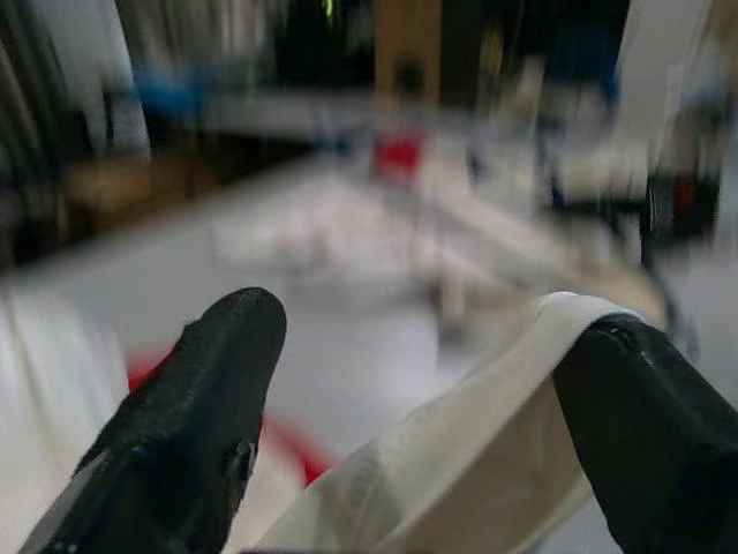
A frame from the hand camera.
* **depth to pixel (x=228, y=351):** 7.2cm.
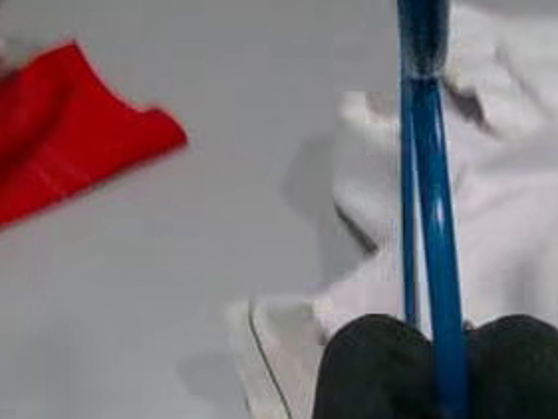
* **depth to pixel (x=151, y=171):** 40.3cm.
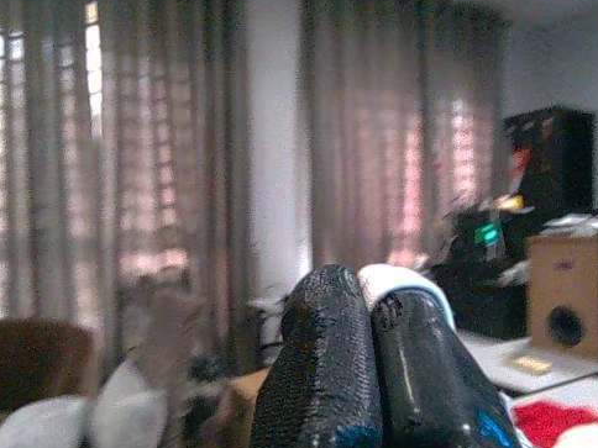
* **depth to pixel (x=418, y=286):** 8.6cm.
